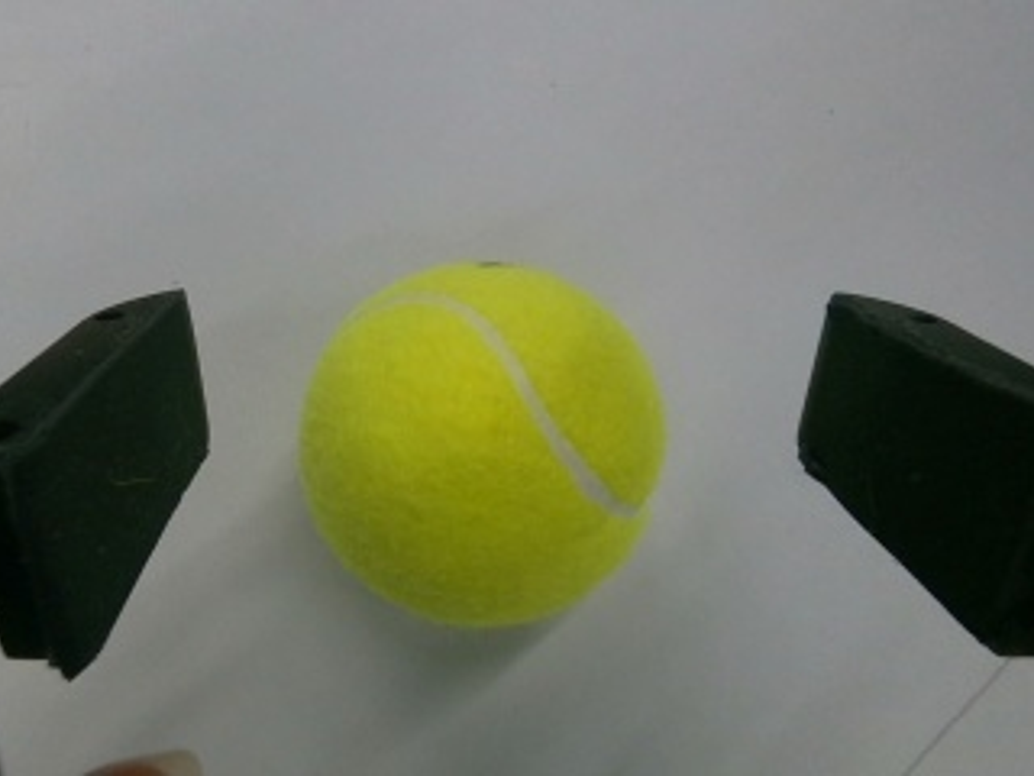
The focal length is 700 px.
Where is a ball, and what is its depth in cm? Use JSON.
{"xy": [486, 441], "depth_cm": 10.0}
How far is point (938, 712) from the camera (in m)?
0.160
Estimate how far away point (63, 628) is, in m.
0.068
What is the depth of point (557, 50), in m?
0.199
